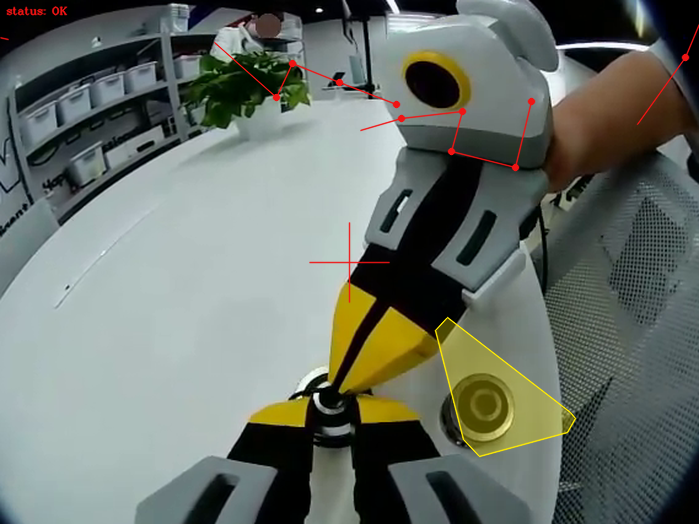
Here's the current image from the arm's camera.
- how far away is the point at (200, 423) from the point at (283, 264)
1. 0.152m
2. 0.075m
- 1.
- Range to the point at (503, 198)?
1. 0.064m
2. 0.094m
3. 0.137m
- 2.
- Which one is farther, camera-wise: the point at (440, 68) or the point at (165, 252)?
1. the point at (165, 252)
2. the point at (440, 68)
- 1.
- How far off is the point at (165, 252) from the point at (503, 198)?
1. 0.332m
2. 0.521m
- 1.
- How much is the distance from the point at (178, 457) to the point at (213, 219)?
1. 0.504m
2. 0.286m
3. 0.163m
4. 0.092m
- 2.
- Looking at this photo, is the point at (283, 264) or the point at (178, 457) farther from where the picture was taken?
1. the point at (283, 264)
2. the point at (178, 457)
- 1.
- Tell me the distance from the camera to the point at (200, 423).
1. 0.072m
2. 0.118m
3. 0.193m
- 2.
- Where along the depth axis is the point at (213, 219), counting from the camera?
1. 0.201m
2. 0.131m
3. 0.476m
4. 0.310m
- 4.
